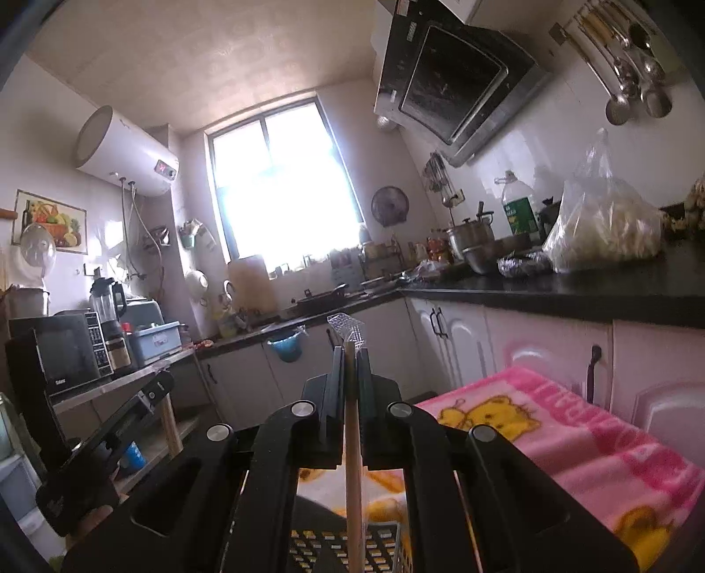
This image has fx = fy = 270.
Operator: Which lies at a shorter distance from the camera: the surface at (521, 433) or the surface at (269, 233)?
Robot: surface at (521, 433)
Operator: In terms of distance to the camera, which is greater: the surface at (498, 160) or the surface at (339, 244)?
Robot: surface at (339, 244)
Operator: Give me the depth of the surface at (573, 271). Give it in metres. Roughly is fine. Number only.
Robot: 0.4
Operator: Tell me the distance between the surface at (498, 160) and the surface at (573, 271). Give it in metres. Roughly is fine. Number only.
Robot: 0.9
Operator: How far away does the surface at (379, 162) sit from the point where this was shot (metres)? Roughly is fine. Number only.
Robot: 2.0
